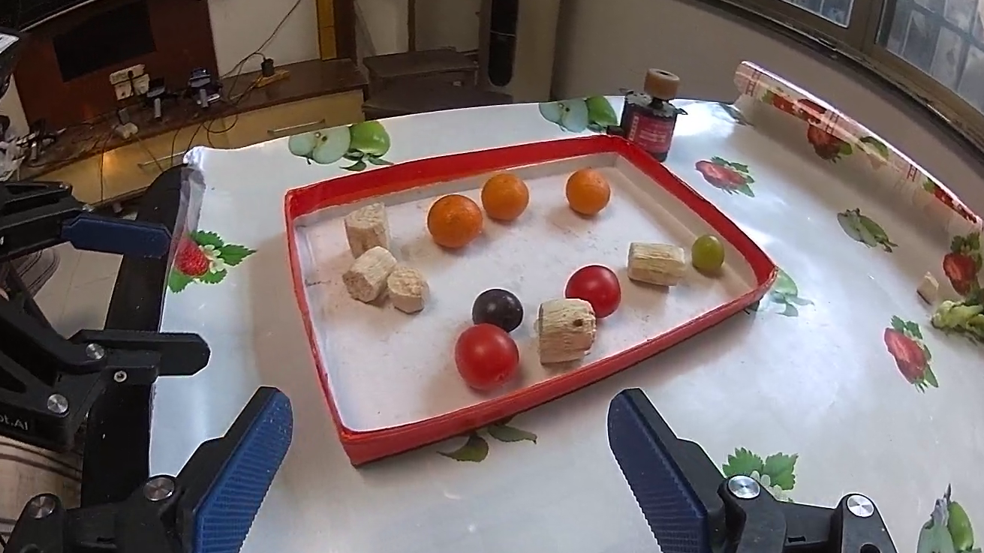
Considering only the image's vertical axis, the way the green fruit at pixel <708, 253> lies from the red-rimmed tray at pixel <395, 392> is up.
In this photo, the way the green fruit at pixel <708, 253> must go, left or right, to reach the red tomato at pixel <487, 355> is left.
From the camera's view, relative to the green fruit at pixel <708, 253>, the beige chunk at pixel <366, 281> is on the left.
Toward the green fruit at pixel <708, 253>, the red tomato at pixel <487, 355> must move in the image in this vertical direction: up.
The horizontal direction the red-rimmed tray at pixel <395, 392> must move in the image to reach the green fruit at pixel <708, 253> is right.
